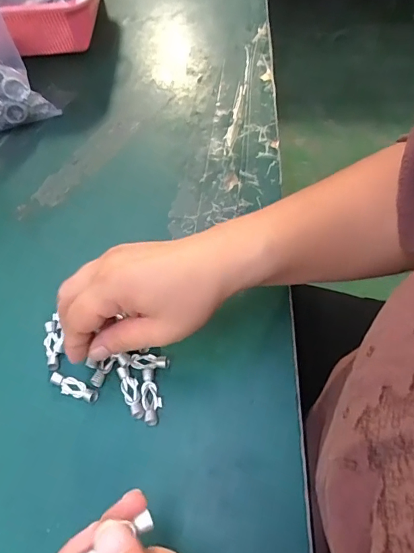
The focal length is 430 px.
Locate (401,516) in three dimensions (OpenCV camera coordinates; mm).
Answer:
(78, 96, 191)

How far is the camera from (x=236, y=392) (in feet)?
1.042

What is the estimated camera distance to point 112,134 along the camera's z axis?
0.445 meters

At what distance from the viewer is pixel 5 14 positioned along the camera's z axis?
0.437 metres

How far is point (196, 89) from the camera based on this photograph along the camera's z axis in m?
0.472

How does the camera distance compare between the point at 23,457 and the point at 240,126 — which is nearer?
the point at 23,457

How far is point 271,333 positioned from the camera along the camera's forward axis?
1.100 feet

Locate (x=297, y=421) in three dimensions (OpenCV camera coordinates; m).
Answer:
(0.060, 0.096, 0.307)

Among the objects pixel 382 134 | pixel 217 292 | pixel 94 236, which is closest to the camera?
pixel 217 292

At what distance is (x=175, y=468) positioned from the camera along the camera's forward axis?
0.291 m

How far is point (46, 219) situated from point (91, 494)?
23.6 centimetres

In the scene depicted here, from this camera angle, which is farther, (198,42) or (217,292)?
(198,42)

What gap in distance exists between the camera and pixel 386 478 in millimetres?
204

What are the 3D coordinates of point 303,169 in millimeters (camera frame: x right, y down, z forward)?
(312, -354, 1398)

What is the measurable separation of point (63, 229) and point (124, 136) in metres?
0.128

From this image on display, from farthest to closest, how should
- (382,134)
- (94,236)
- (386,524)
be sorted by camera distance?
(382,134) > (94,236) > (386,524)

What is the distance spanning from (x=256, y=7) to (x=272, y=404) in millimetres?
498

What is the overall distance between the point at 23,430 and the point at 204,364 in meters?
0.138

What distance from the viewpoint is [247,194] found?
1.322 feet

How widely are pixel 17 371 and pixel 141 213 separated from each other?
171 millimetres

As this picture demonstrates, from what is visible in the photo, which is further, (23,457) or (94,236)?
(94,236)

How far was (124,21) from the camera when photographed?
557 mm

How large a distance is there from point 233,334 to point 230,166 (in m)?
0.172
